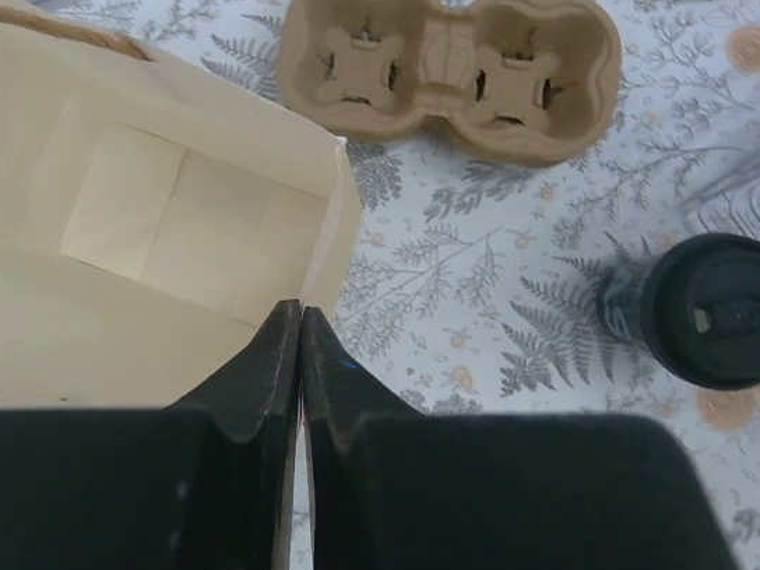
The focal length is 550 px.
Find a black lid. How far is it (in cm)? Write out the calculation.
Pixel: (702, 296)
Edge pixels: (702, 236), (702, 384)
Span in the image = 384 - 236 = 148 px
Physical span ≈ 8.4 cm
Depth = focal length · physical span / span in the image = 550 · 8.4 / 148 = 31.2 cm
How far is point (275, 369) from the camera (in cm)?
9.4
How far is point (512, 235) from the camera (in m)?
0.411
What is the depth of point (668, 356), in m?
0.309
